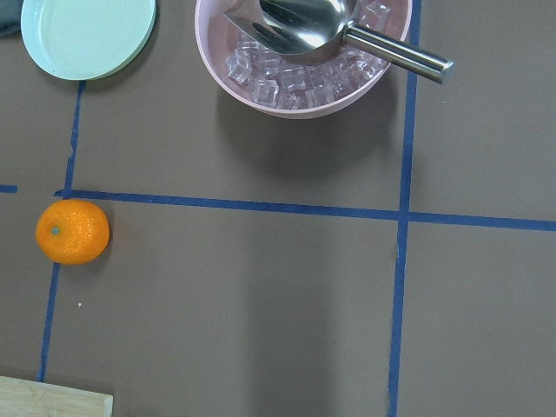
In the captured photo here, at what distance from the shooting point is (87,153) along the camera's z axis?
50.1cm

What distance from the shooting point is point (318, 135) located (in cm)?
45.2

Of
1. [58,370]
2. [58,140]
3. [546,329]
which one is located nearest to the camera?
[546,329]

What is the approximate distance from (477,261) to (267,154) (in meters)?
0.25

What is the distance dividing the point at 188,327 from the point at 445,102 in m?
0.38

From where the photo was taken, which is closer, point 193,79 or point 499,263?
point 499,263

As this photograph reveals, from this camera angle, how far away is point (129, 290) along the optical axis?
18.61 inches

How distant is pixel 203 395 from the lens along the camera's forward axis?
44.5 cm

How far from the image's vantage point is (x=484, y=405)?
15.58 inches

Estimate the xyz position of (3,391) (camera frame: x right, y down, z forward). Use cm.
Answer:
(-32.8, 22.1, 47.5)

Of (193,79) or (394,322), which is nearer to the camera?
(394,322)

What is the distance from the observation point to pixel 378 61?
0.39 meters

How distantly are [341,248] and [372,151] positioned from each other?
0.364 feet

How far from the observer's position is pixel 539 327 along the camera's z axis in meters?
0.39

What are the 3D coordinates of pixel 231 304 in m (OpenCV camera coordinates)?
(-0.052, 0.110, 0.450)

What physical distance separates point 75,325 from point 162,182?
0.20 m

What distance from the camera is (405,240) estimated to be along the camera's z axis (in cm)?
42.5

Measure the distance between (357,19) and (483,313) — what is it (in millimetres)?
312

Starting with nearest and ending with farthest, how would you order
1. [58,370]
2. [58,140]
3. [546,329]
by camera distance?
[546,329]
[58,370]
[58,140]

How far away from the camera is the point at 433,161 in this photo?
428 mm

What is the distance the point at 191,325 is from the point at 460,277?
296 millimetres

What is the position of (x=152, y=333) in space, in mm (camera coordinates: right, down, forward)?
(-145, 146, 462)

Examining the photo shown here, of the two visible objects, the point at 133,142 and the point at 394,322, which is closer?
the point at 394,322
